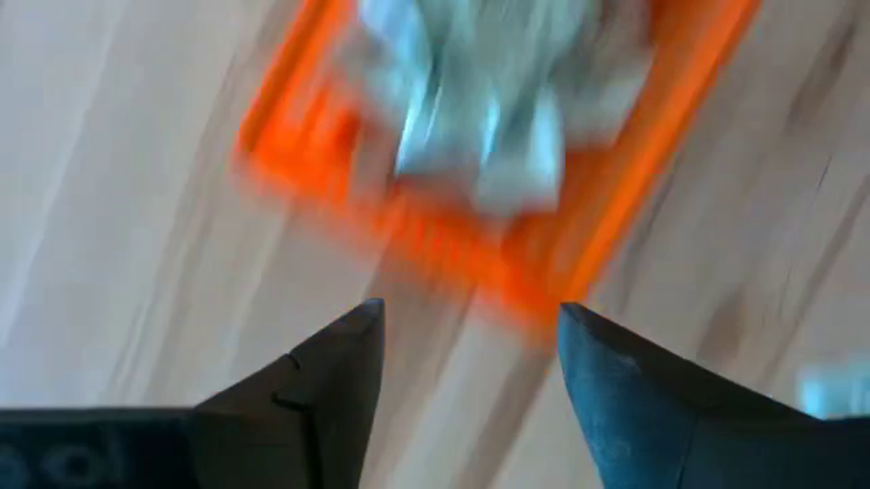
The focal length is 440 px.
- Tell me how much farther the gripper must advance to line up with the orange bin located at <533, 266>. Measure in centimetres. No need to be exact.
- Looks like 5 cm.
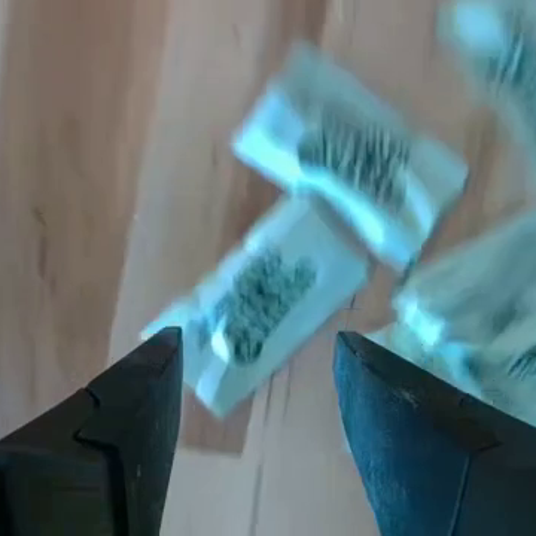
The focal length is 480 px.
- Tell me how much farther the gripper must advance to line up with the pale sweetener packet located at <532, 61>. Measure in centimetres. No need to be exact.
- Looks like 5 cm.
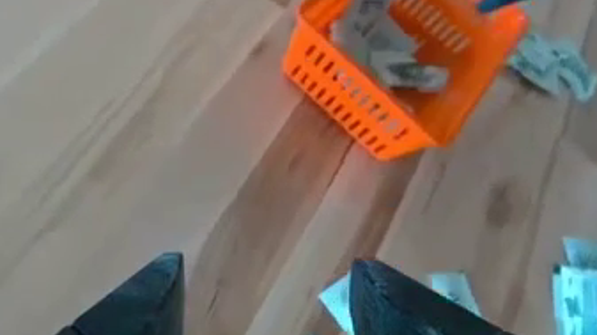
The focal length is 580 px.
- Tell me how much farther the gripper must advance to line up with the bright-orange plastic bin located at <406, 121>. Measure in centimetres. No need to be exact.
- Looks like 22 cm.
